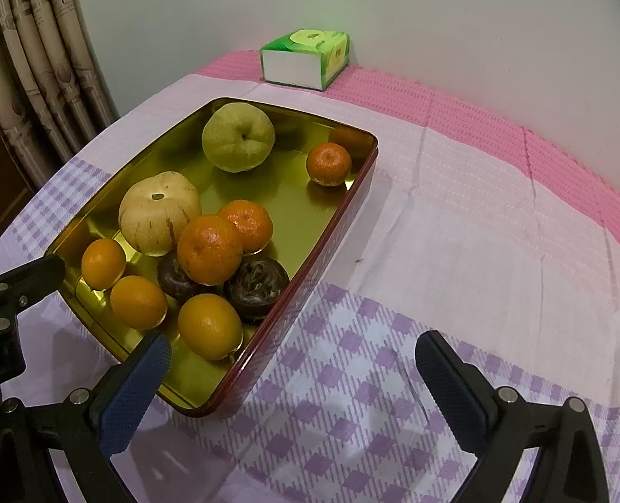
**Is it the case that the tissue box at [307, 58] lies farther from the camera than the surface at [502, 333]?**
Yes.

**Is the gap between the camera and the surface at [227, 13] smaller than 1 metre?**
Yes.

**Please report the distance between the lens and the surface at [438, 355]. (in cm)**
I'd estimate 8.8 centimetres.

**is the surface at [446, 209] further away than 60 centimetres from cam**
No.

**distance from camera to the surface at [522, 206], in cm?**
I'd estimate 25.1 centimetres.

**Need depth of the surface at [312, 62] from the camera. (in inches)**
Roughly 13.0 inches.

